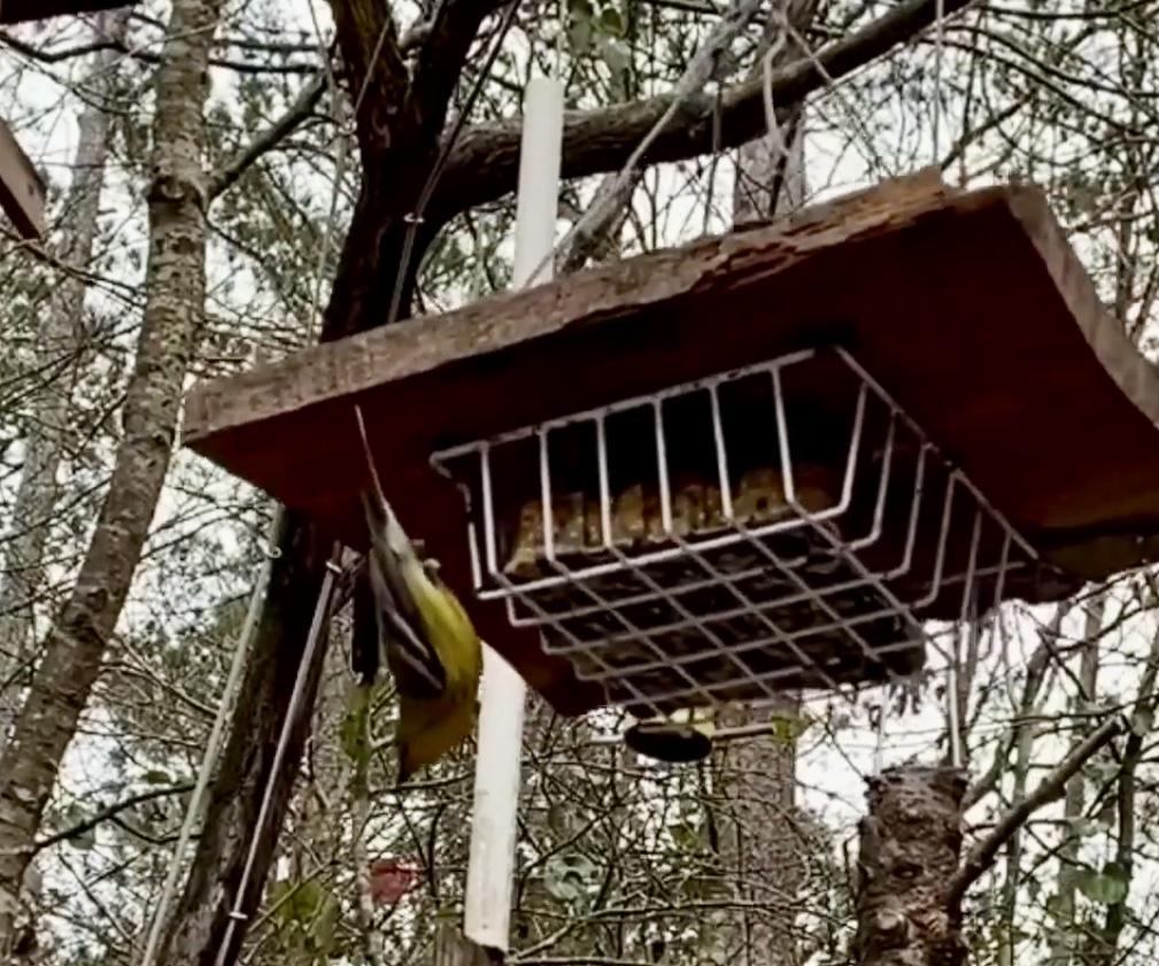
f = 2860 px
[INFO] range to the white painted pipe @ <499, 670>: 1.117 meters
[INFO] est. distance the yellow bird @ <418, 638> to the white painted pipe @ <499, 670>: 0.149 meters
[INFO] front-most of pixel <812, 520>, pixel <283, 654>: pixel <812, 520>
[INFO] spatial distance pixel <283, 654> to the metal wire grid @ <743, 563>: 0.357 meters
